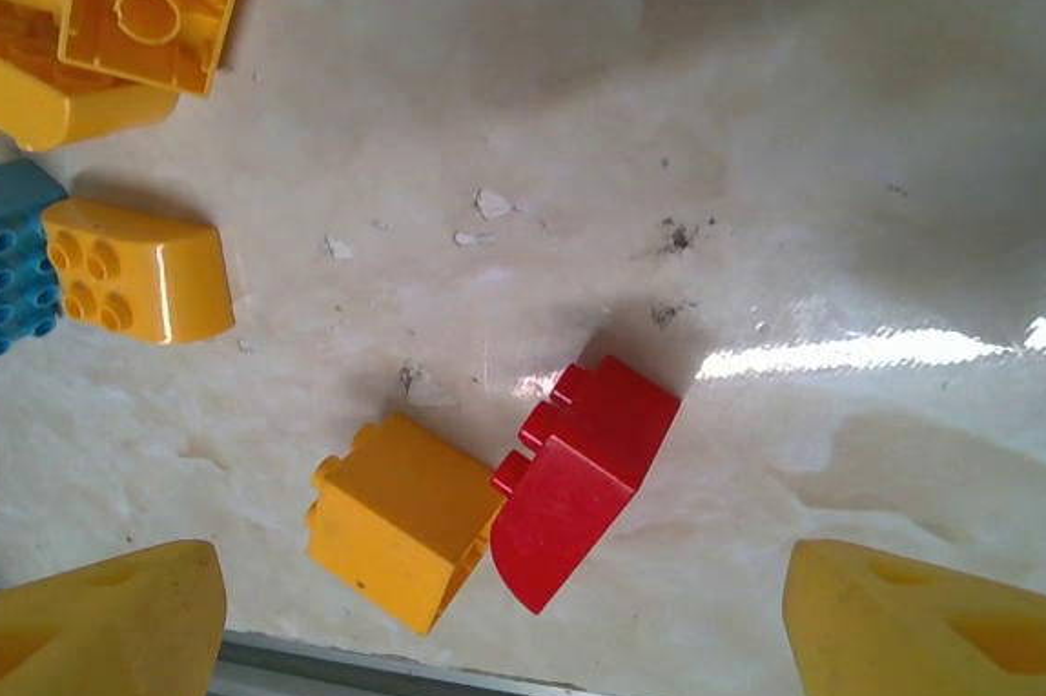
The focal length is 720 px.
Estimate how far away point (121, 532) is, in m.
0.308
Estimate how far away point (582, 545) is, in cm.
14.1
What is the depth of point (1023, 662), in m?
0.071
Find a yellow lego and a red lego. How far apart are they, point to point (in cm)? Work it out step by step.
Yellow lego: at (403, 511), depth ≈ 17.0 cm
Red lego: at (594, 438), depth ≈ 13.5 cm
Gap in the image plane ≈ 4.7 cm
Depth gap = 17.0 - 13.5 = 3.5 cm
Straight-line distance = sqrt(gap in the image plane^2 + depth gap^2) = sqrt(4.7^2 + 3.5^2) = 5.9 cm
